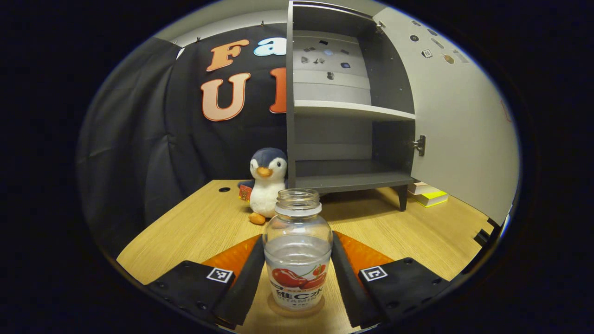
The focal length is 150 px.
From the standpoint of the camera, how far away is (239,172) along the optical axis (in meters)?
0.77

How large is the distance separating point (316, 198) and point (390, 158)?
1.483 feet

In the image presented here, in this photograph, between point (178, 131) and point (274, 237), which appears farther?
point (178, 131)

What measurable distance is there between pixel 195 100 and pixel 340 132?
2.754 feet

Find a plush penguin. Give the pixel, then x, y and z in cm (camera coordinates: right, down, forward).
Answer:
(266, 183), at (-7.6, 4.2, 37.5)

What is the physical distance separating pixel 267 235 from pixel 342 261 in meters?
0.07

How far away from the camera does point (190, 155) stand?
735mm

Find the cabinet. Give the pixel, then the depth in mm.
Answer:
(343, 109), 289 mm

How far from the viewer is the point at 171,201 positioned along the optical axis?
25.23 inches

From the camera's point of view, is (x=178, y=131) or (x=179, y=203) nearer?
(x=179, y=203)

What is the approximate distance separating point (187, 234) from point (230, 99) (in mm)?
734

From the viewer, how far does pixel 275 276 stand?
0.10 metres

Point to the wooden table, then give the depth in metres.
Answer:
(199, 222), 0.357 metres

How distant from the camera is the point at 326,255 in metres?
0.11

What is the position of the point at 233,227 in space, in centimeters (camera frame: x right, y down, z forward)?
(-17.6, 18.3, 35.9)

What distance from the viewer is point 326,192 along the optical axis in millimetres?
328

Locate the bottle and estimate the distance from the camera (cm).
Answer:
(297,253), 10.2 cm

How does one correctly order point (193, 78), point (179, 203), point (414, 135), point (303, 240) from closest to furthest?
point (303, 240)
point (414, 135)
point (179, 203)
point (193, 78)

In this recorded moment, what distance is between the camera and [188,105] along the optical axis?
64.9cm

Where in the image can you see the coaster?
(297, 310)

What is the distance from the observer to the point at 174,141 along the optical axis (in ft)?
2.16

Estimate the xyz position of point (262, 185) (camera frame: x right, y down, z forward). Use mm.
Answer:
(-87, 47, 379)
